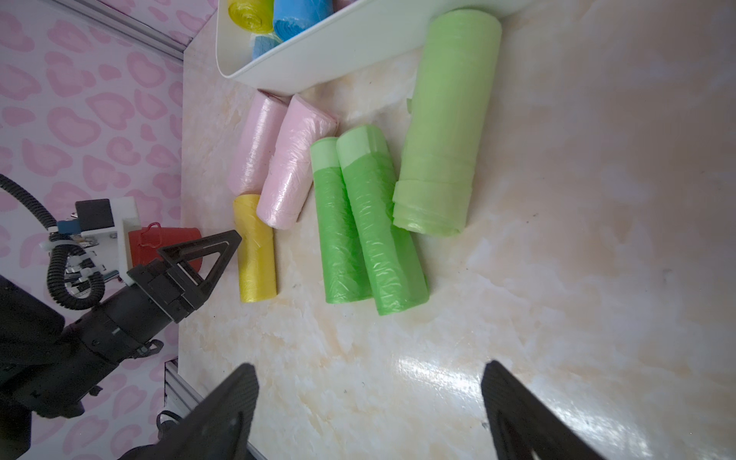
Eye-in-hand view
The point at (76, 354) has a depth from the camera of 0.246 m.
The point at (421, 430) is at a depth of 0.221 m.
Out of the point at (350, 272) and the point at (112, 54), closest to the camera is the point at (350, 272).
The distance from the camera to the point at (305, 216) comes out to 0.322 m.
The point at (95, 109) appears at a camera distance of 0.551 m.
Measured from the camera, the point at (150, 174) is 0.625 m away.
